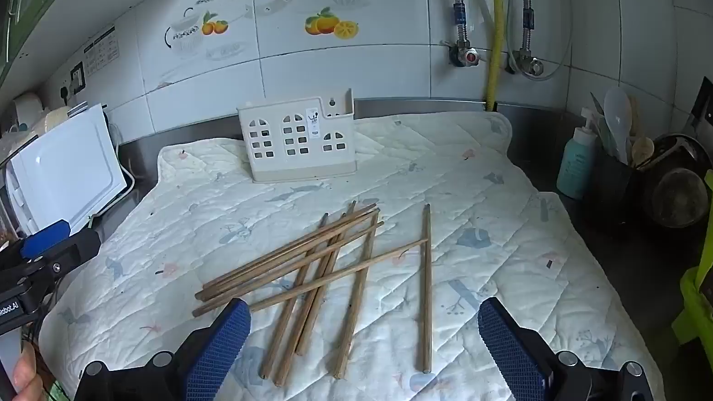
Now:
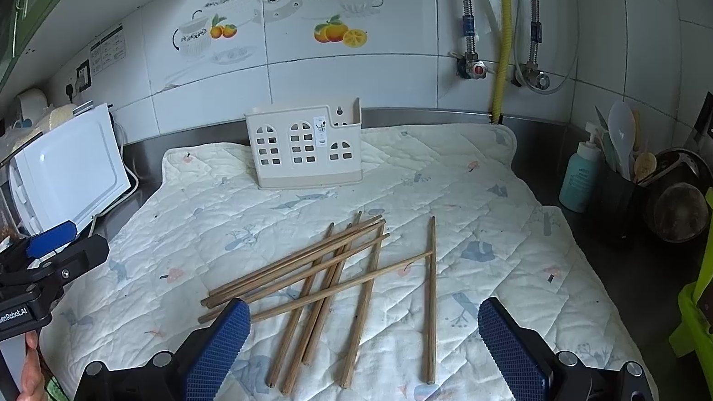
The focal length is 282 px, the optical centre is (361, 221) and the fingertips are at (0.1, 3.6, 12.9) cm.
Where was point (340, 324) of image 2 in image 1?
[334, 313]
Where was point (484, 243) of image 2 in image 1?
[481, 229]
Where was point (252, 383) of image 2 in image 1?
[245, 375]
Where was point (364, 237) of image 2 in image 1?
[358, 226]
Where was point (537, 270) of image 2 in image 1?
[535, 256]
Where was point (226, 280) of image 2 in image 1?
[220, 273]
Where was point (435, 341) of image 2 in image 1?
[431, 329]
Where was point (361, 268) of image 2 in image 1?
[355, 257]
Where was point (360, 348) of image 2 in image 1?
[354, 338]
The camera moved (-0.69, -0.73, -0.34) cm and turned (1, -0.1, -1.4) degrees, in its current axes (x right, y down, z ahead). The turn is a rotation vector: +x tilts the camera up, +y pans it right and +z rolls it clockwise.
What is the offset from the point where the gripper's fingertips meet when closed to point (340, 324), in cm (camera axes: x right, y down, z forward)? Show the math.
Same point in image 1: (334, 313)
Lens distortion: small
With the camera's turn undone = (334, 313) rotated by (-1, 0.1, 1.4) degrees = (332, 318)
Shift in x = 332 - 340 = -8 px, too small to triangulate
Estimated depth ≈ 24.7 cm
Right of the camera ≈ -1.9 cm
Down from the camera ≈ 9.4 cm
Offset = (right, down, depth) - fingertips = (-1.9, 9.4, 24.7) - (0.1, 3.6, 12.9) = (-2.0, 5.8, 11.8) cm
Between the fingers? no
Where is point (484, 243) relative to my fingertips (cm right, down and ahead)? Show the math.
Same point in image 1: (481, 229)
Lens distortion: small
With the camera's turn undone = (481, 229) rotated by (-1, 0.1, 1.4) degrees = (481, 237)
Shift in y = 237 - 243 = -6 px, too small to triangulate
Estimated depth ≈ 32.9 cm
Right of the camera ≈ 15.5 cm
Down from the camera ≈ 2.7 cm
Offset = (right, down, depth) - fingertips = (15.5, 2.7, 32.9) - (0.1, 3.6, 12.9) = (15.4, -0.9, 20.0) cm
Between the fingers? no
